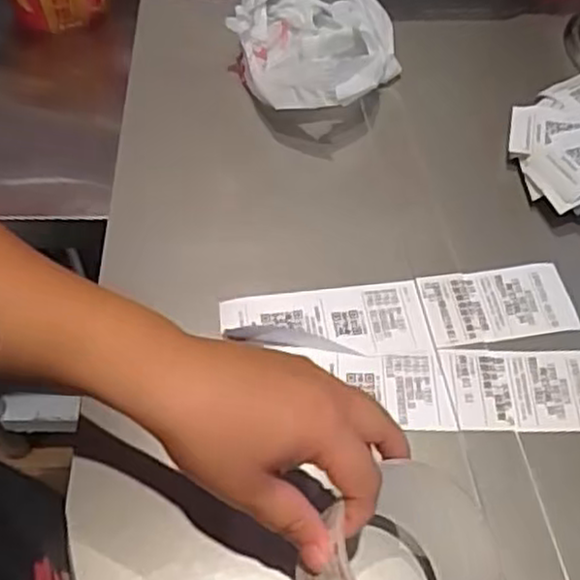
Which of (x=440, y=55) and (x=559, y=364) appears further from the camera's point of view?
(x=440, y=55)

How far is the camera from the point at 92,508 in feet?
1.39

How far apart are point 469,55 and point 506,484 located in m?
0.43

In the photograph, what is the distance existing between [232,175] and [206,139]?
0.122ft

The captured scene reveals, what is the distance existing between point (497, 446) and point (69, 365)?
0.27 meters

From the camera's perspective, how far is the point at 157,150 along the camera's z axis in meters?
0.59

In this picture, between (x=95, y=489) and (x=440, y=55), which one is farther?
(x=440, y=55)

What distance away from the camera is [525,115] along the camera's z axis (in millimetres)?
576

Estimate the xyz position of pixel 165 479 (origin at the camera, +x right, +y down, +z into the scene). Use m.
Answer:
(-0.073, 0.110, 0.435)

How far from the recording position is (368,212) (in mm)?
582

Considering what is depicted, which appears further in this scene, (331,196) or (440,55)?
(440,55)

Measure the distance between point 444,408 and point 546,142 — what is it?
241mm

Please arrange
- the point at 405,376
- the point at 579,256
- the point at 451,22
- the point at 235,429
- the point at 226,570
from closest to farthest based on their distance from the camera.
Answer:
the point at 235,429 → the point at 226,570 → the point at 405,376 → the point at 579,256 → the point at 451,22

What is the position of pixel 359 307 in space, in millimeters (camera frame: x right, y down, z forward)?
(49, 11, 495)

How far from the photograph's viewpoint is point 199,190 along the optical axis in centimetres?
59.4

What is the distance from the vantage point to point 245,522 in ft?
1.38

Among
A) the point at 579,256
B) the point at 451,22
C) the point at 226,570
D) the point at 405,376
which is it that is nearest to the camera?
the point at 226,570

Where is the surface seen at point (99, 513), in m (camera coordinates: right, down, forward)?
(-0.108, 0.126, 0.424)

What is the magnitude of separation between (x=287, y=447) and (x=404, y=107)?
1.700 ft

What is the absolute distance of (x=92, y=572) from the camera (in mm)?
407

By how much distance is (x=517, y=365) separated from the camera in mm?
477

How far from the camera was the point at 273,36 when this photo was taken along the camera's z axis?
64.0 cm

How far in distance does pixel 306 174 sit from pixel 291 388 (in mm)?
295
